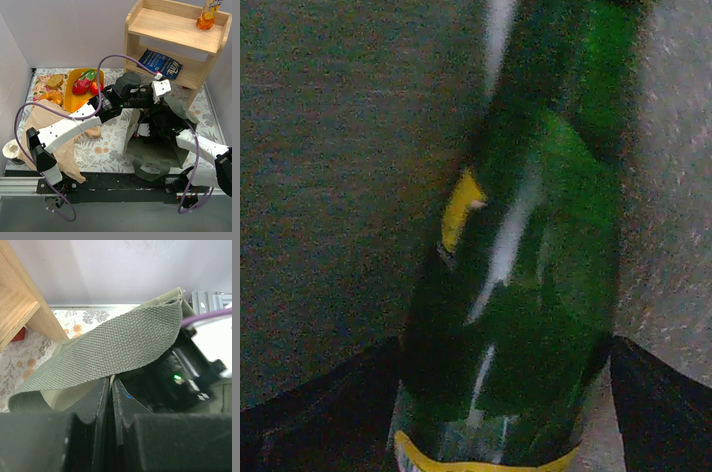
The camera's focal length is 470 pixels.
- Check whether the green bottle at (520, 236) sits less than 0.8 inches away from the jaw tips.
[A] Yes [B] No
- B
